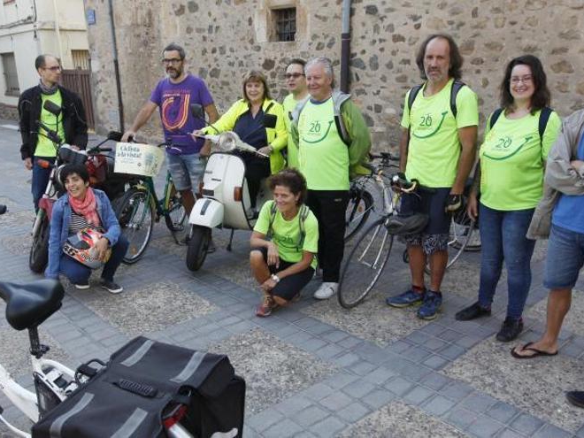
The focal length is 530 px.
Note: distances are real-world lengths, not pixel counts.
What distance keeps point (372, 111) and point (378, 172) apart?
321cm

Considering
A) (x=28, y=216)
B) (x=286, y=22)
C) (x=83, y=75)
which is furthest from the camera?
(x=83, y=75)

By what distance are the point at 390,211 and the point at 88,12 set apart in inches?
445

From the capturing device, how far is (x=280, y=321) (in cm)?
383

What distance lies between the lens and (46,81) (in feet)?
16.3

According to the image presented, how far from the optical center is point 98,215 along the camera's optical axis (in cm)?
429

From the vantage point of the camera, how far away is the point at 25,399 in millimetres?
2260

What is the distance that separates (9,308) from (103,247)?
211 centimetres

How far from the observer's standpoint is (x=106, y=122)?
1337 cm

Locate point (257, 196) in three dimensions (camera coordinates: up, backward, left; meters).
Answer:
(0.21, -4.93, 0.33)

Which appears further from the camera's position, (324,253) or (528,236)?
(324,253)

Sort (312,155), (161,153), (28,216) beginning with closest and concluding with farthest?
(312,155), (161,153), (28,216)

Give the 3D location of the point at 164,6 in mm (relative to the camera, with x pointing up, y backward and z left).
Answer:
(4292, -10665, 2585)

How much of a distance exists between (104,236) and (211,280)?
977mm

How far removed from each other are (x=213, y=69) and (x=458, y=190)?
7551 mm

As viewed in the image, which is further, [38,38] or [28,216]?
[38,38]

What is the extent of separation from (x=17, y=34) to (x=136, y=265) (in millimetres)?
15933

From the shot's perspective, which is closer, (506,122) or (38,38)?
(506,122)

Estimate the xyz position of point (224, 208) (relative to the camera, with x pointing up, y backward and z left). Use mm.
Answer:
(93, -4630, 594)

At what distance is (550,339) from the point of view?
3.25 m

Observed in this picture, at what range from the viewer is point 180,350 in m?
1.81

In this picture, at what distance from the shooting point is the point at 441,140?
350 centimetres

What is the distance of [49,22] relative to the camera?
53.1 feet
